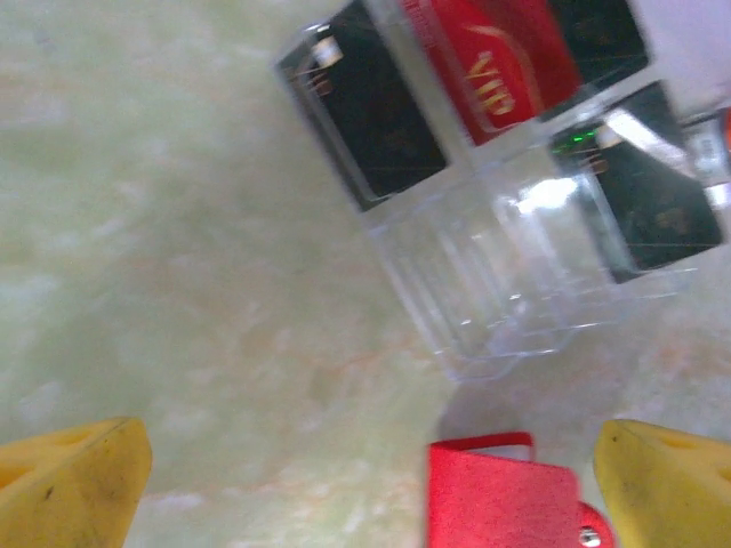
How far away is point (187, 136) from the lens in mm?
198

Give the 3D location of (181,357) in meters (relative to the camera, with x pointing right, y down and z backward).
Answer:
(-0.076, 0.035, -0.184)

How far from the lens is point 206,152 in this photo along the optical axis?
201 millimetres

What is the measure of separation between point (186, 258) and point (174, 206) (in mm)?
23

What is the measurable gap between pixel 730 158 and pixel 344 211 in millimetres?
275

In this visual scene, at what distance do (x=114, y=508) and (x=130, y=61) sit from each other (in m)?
0.179

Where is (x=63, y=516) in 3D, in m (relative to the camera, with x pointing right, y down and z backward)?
(-0.049, 0.039, -0.072)

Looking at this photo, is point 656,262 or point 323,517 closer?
point 323,517

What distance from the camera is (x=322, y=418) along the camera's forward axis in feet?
0.701

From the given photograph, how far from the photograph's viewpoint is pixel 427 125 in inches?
8.25

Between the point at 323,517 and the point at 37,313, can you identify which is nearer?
the point at 37,313

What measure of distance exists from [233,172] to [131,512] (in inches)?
5.93

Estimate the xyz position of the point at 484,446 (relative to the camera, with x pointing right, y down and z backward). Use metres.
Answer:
(0.070, 0.102, -0.263)

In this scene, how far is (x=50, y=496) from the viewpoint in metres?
0.069

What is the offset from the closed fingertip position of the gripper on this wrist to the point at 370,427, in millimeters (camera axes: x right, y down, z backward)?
(1, 48, -131)

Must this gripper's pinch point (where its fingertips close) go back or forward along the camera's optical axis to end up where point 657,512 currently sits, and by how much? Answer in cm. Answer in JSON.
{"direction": "back", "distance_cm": 1.9}

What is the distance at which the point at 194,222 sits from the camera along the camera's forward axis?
19.4 cm

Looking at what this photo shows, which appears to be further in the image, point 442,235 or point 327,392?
point 442,235

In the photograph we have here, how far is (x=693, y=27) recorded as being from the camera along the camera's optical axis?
286 millimetres

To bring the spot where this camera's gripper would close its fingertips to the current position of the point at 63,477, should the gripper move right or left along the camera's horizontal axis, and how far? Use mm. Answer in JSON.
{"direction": "left", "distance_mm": 50}

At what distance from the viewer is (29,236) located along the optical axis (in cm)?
16.2

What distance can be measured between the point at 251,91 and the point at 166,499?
0.183 m

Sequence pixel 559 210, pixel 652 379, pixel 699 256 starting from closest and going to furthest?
pixel 559 210
pixel 652 379
pixel 699 256

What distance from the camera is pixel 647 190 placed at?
21.8 cm

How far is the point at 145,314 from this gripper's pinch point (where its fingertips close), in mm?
123

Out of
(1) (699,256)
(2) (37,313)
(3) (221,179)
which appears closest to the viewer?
(2) (37,313)
